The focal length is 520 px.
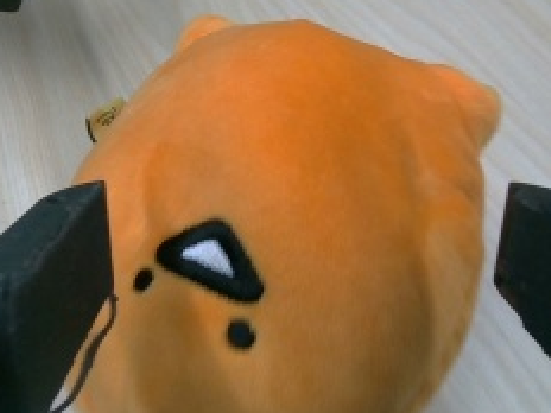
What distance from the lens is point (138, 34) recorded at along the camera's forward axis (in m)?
0.280

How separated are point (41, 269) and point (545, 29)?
0.946ft

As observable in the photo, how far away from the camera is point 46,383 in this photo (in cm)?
7.3

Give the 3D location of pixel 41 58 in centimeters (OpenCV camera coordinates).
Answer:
(-12.9, -8.2, 27.4)

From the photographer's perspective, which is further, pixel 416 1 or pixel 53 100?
pixel 416 1

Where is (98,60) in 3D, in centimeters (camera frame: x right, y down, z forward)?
(-9.6, -7.9, 27.3)

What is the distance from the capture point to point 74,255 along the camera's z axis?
0.263 ft

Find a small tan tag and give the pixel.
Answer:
[105, 115]

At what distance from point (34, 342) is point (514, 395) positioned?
17.8 centimetres

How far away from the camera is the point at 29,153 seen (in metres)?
0.246

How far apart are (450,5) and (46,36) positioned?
0.747ft

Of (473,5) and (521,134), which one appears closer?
(521,134)

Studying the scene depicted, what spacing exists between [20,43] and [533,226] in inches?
11.19

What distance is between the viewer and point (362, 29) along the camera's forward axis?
277mm

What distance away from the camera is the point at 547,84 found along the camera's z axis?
0.842ft

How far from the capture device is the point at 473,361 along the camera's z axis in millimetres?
198

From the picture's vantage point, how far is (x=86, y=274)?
8.5 cm

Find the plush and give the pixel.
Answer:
(290, 257)
